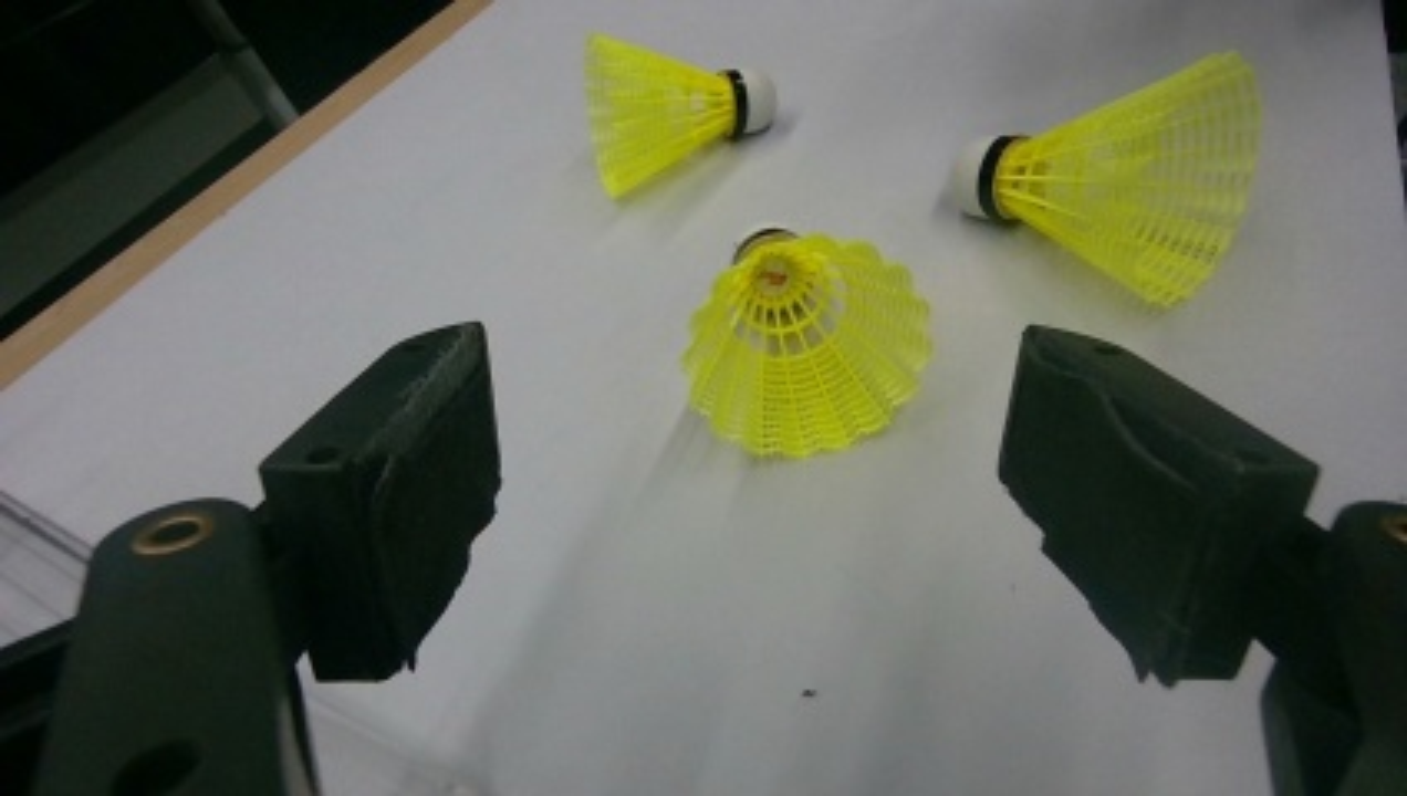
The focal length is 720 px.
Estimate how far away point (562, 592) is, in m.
0.20
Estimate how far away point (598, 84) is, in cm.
28.2
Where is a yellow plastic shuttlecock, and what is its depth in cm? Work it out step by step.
Pixel: (1126, 184)
Endpoints: (1096, 112), (1166, 302)
Apparent span = √((1166 − 1096)² + (302 − 112)²) = 202 px
Physical span ≈ 5.8 cm
Depth = focal length × physical span ÷ apparent span = 720 × 5.8 ÷ 202 = 20.7 cm
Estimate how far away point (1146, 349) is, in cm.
20.2
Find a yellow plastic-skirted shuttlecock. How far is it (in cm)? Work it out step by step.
Pixel: (808, 353)
Endpoints: (695, 330), (922, 365)
Apparent span = √((922 − 695)² + (365 − 330)²) = 230 px
Physical span ≈ 6.3 cm
Depth = focal length × physical span ÷ apparent span = 720 × 6.3 ÷ 230 = 19.7 cm
